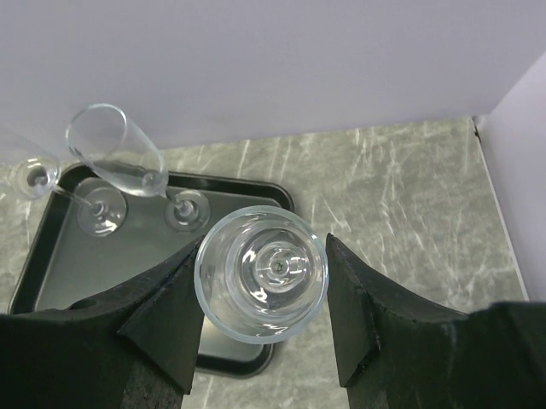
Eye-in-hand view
The distance from the camera to the surface at [219, 379] is 40.0cm.
The surface at [338, 302] appears at a camera distance of 11.2cm.
The vector from the surface at [219, 379] to the surface at [293, 231] has a length of 32.9cm.
When the surface at [439, 118] and the surface at [160, 382] are compared by distance to the camera, the closer is the surface at [160, 382].
Of the pair the surface at [452, 89] and the surface at [293, 231], the one farther out is the surface at [452, 89].
